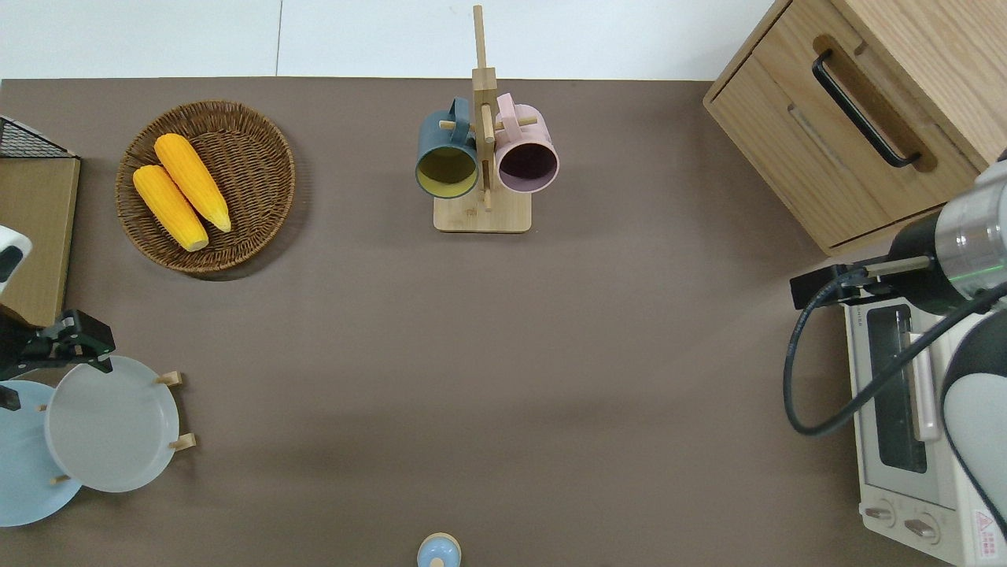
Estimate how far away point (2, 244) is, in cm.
43.3
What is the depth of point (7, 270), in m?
0.44
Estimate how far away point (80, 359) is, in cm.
53.9
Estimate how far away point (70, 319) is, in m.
0.51
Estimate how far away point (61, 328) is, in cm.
50.1
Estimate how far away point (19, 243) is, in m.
0.44
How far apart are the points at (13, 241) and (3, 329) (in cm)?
7.5
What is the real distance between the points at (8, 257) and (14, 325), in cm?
6.6
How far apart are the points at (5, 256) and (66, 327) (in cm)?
9.1
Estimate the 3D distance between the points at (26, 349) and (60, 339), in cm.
4.2
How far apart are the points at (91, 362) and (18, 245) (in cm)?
15.6
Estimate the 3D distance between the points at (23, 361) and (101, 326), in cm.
6.6
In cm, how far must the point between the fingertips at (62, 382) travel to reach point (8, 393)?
4.4
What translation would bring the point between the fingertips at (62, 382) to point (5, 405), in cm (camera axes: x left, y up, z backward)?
3.1, -1.8, 3.2
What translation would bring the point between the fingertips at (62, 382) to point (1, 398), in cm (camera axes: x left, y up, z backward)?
3.2, -0.9, 3.5
